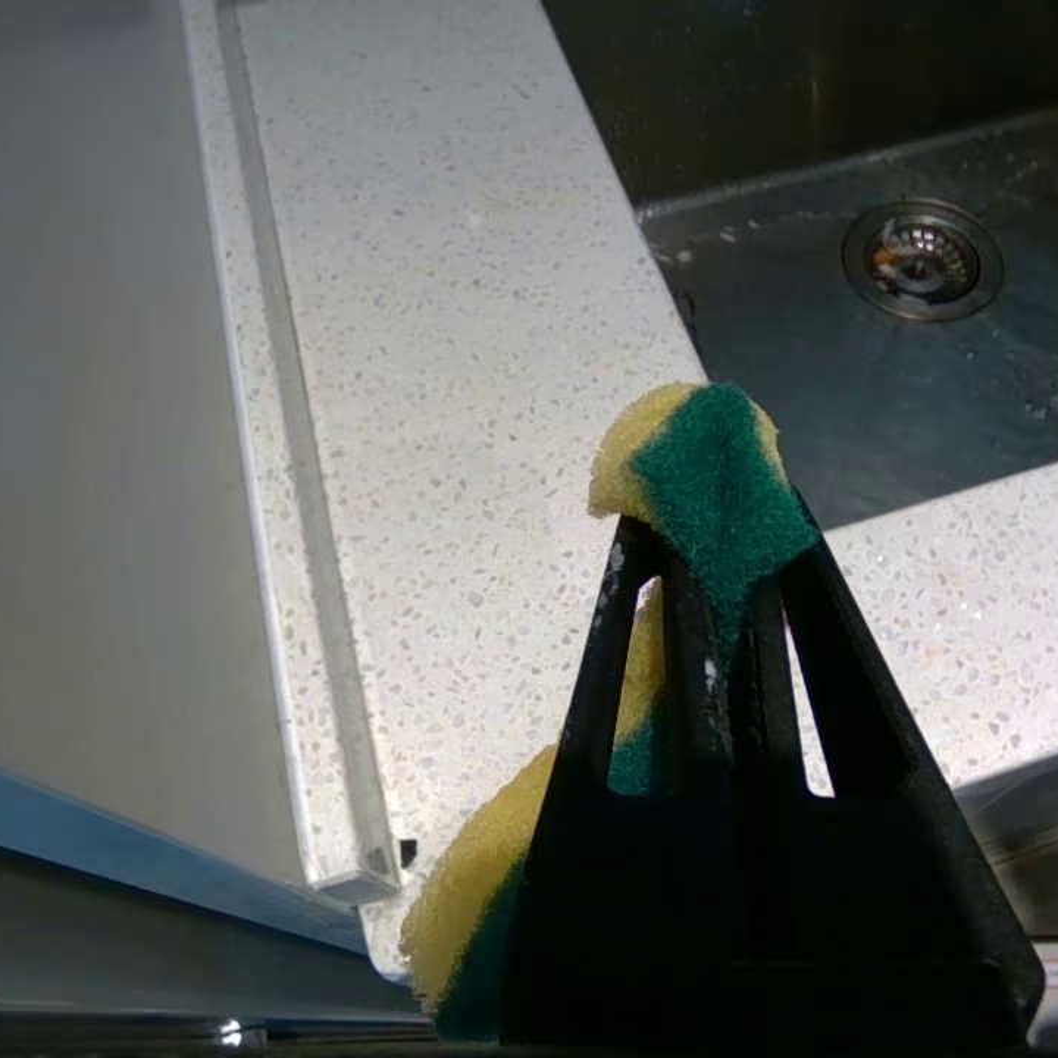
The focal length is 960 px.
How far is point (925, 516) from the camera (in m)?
0.329
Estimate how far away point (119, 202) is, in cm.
28.1
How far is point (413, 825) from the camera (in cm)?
28.7
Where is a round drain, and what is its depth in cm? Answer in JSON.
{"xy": [923, 262], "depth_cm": 67.8}
